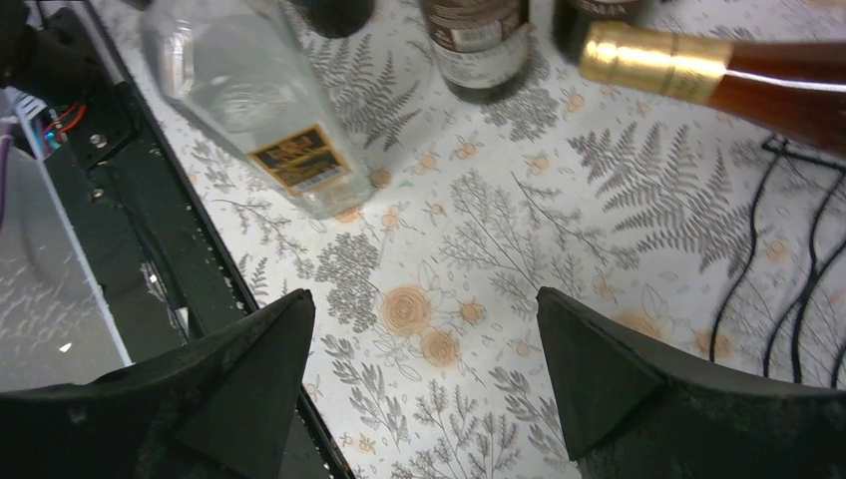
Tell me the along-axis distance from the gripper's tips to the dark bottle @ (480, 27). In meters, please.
0.191 meters
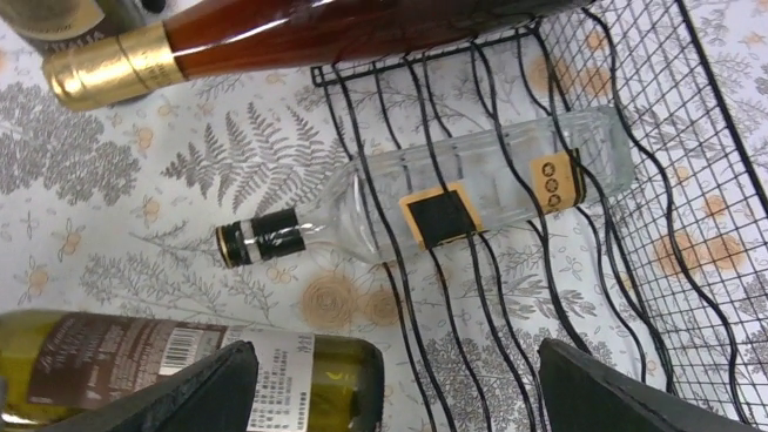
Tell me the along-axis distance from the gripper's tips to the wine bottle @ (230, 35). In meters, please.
0.175 meters
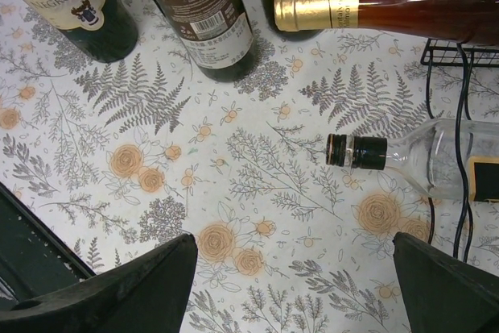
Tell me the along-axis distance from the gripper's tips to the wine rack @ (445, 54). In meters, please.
0.287 meters
